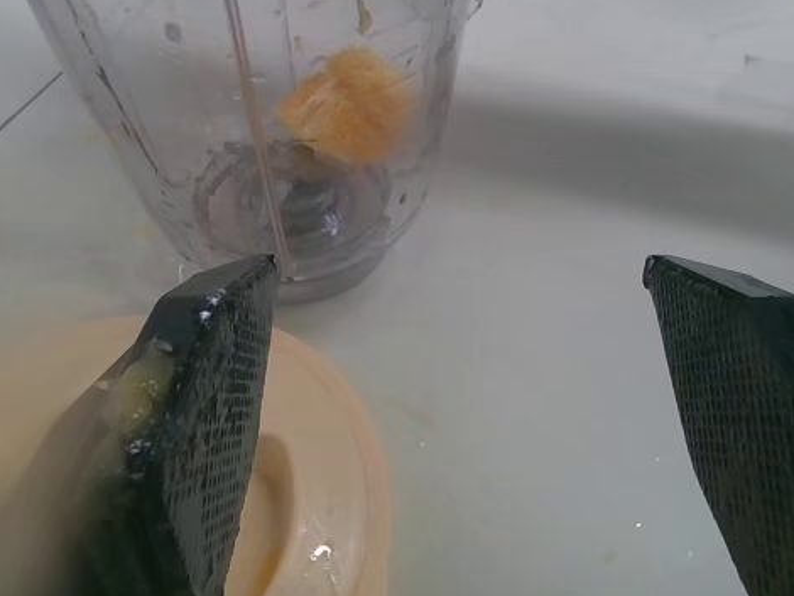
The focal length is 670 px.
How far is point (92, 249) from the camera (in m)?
0.255
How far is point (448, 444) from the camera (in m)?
0.199
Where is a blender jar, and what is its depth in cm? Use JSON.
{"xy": [306, 125], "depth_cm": 17.0}
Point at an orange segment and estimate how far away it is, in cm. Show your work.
Position in the image: (352, 112)
Edge pixels: (316, 149), (396, 69)
Apparent size = √((396 - 316)² + (149 - 69)²) = 113 px
Actual size ≈ 3.1 cm
Depth = focal length · actual size / apparent size = 670 · 3.1 / 113 = 18.4 cm
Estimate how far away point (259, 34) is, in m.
0.141
